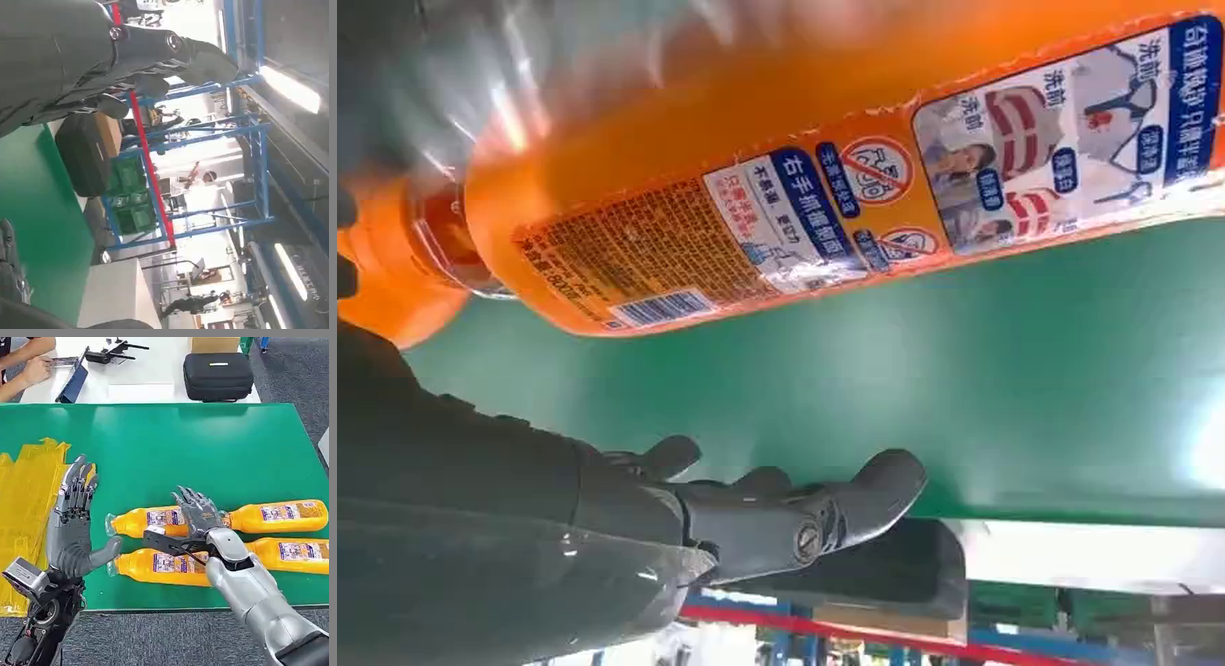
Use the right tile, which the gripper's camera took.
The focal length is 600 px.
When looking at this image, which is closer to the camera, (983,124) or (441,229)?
(983,124)

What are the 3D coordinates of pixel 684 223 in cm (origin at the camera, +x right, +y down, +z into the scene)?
(-2.2, -2.5, 13.8)

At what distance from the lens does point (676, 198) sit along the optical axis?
0.134m

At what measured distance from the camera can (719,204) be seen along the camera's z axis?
134mm

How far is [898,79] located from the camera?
0.112 meters

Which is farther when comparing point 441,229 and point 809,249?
point 441,229

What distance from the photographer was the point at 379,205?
8.07 inches

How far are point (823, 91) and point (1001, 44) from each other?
0.032 metres

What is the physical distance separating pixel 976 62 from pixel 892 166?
0.024 m

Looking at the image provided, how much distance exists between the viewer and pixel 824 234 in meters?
0.136

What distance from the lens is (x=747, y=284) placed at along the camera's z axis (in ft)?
0.497

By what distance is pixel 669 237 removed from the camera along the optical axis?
0.142 m

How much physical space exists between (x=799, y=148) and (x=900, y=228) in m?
0.028

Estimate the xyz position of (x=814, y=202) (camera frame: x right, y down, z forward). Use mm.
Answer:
(7, -28, 130)

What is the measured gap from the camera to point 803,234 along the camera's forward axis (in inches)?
5.38

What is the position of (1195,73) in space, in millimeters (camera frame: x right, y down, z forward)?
(70, -44, 103)

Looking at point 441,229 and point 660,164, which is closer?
point 660,164

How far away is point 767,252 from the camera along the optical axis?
0.465 ft

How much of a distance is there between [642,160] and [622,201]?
1.1 centimetres

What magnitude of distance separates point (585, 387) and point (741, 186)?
31.4 cm

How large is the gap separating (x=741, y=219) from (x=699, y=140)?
19mm
